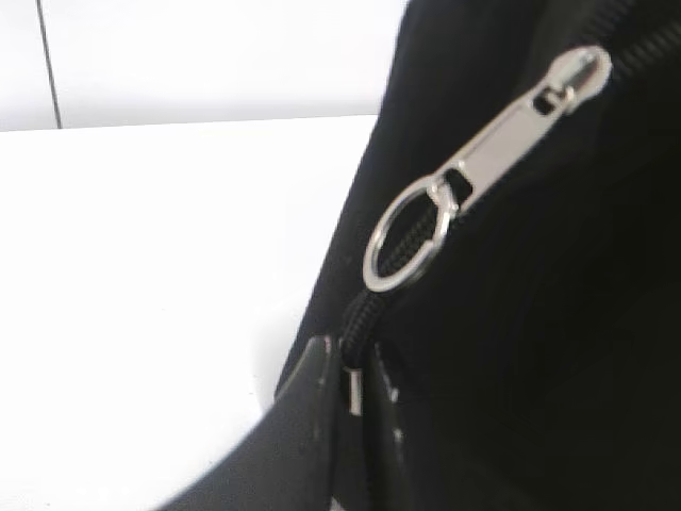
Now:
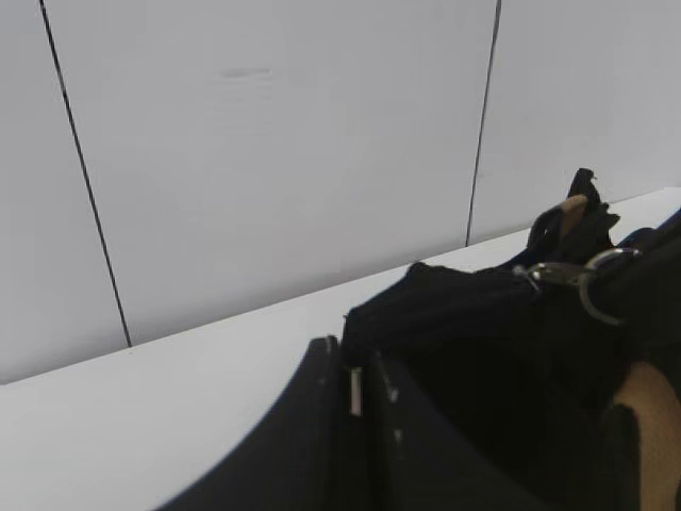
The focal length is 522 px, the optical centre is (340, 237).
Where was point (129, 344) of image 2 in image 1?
[59, 124]
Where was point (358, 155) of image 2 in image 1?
out of view
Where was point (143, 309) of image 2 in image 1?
[82, 79]
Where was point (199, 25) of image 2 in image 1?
out of view
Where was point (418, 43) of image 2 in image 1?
out of view
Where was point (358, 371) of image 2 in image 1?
on the gripper
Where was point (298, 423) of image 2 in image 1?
on the gripper
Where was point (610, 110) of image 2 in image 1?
out of view
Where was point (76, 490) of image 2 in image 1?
out of view
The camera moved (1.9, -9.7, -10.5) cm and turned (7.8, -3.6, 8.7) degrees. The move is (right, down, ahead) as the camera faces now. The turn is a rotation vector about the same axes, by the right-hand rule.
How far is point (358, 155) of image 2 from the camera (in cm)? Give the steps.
In image 1: out of view, so can't triangulate
Estimated depth ≈ 53.0 cm
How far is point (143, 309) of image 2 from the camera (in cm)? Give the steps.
In image 1: (82, 79)
Lens distortion: small
With the camera's turn undone = (82, 79) rotated by (-7.8, 3.6, -8.7) degrees = (113, 193)
Parallax in y = 193 - 309 = -116 px
Pixels from centre = 193 - 237 = -44 px
Depth = (focal length × move down - pixels from centre × move ahead) / parallax = (522 × (-9.7) - (-44) × (-10.5)) / (-116) = (-5063.4 - 462) / (-116) = -5525.4 / (-116) = 47.6 cm
